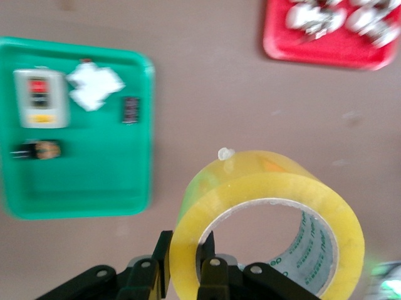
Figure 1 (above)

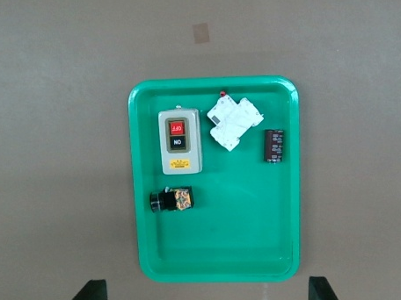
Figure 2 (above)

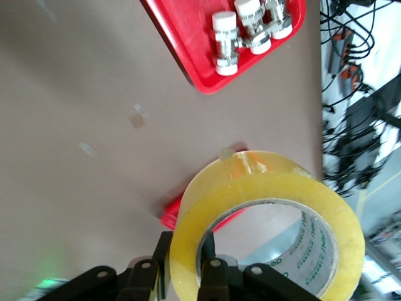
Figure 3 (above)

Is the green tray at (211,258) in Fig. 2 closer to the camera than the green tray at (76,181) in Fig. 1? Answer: No.
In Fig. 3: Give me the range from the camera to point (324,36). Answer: ~57.8 cm.
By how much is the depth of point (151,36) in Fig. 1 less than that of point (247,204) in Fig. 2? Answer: 9.8 cm.
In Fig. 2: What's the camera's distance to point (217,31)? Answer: ~53.9 cm.
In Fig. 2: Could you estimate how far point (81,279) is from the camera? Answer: ~62.4 cm.
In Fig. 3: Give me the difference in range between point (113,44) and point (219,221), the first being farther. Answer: ~26.3 cm.
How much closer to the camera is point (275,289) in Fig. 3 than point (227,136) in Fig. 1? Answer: 46.7 cm.
